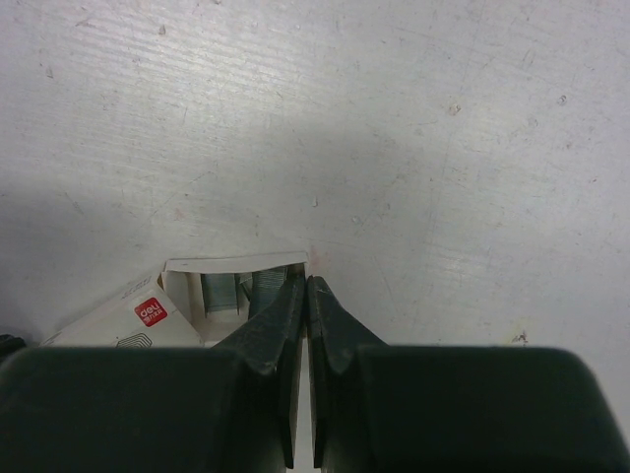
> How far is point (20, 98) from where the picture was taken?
12.7 cm
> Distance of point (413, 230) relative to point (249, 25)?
9.5 cm
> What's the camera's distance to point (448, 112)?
14.3 cm
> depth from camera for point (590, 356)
17.8 cm
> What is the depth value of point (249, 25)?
12.9 cm
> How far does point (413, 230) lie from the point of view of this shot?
15.3 cm
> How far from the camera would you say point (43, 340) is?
14.9 cm
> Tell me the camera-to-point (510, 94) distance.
14.4 cm
